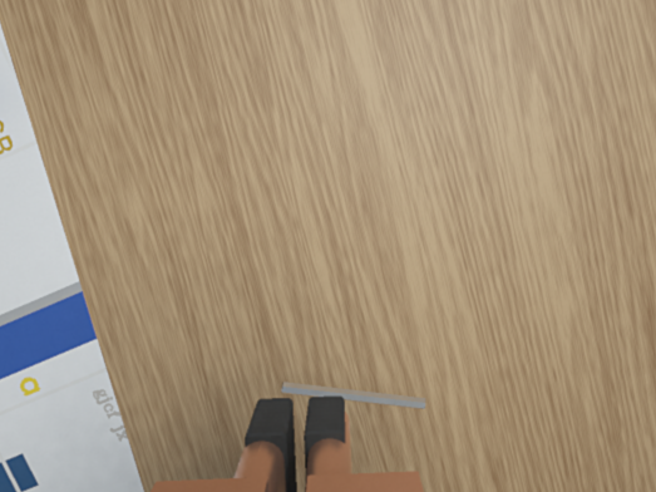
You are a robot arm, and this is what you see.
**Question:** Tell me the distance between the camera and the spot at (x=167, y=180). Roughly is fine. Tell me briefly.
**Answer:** Depth: 10 in.

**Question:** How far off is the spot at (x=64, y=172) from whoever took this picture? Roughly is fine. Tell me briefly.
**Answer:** It's about 10 in away.

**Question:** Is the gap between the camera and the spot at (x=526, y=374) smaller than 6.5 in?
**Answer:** no

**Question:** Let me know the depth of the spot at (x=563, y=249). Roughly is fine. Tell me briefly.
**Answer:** Depth: 9 in.

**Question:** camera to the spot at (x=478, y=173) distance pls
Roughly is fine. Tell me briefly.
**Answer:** It's about 9 in away.

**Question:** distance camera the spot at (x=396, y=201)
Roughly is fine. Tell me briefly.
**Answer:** About 10 in from the camera.

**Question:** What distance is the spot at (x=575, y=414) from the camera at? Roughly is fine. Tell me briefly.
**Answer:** About 10 in from the camera.

